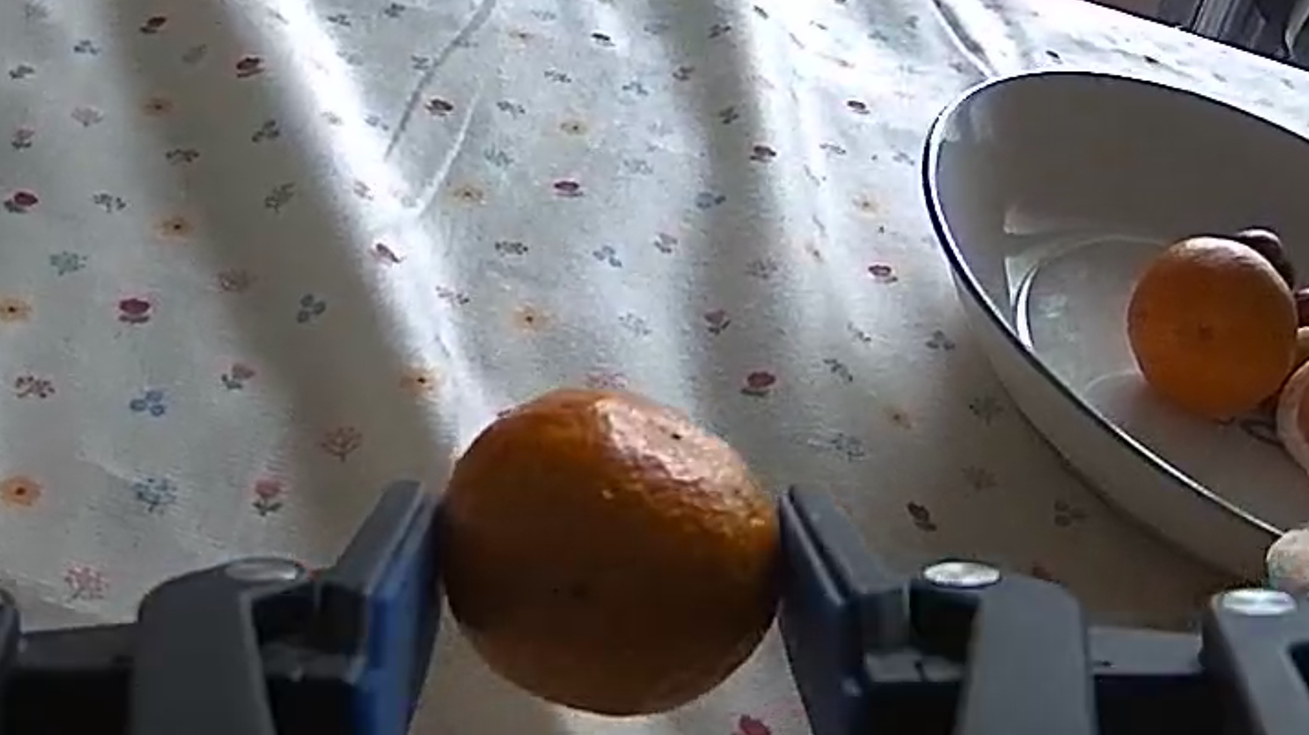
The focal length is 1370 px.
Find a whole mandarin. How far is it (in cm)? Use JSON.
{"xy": [611, 554], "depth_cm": 12.9}
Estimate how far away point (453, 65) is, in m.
0.384
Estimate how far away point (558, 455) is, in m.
0.135
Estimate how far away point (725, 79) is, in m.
0.397
